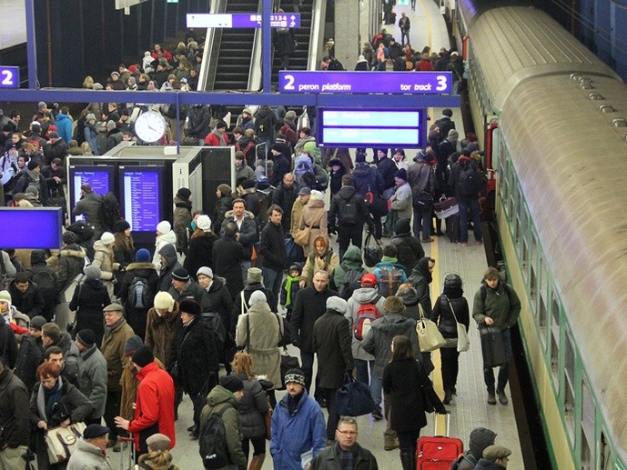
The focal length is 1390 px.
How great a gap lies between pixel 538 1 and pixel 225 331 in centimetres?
1851

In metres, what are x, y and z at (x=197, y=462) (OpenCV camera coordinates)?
(-1.02, 1.99, 12.14)

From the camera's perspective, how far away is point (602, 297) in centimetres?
739

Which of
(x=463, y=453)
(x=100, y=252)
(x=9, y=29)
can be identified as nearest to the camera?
(x=463, y=453)

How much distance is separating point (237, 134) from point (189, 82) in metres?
11.5

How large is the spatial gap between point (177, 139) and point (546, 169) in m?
9.62

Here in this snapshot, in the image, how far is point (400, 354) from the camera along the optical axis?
36.2ft

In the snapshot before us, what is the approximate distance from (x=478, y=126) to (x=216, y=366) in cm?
1607

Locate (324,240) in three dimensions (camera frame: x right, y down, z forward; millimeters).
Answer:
(116, 58, 14789)

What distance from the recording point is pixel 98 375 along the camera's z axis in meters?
11.3

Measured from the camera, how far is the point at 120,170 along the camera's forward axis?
19284mm

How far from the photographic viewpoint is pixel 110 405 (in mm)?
12325

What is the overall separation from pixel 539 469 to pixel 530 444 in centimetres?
42

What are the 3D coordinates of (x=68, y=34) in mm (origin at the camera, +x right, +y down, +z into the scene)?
(-6813, -5598, 38671)

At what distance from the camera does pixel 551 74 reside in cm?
1538

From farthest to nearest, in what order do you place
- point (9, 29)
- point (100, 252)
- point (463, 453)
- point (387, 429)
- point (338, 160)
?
point (9, 29)
point (338, 160)
point (100, 252)
point (387, 429)
point (463, 453)

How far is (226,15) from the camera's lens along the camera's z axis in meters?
30.6

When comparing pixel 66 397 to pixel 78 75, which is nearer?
pixel 66 397

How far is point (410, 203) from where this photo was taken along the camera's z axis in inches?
764

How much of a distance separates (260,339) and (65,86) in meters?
27.0

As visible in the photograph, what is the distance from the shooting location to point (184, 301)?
11812 mm

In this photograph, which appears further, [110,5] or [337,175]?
[110,5]

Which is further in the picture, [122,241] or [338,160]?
[338,160]
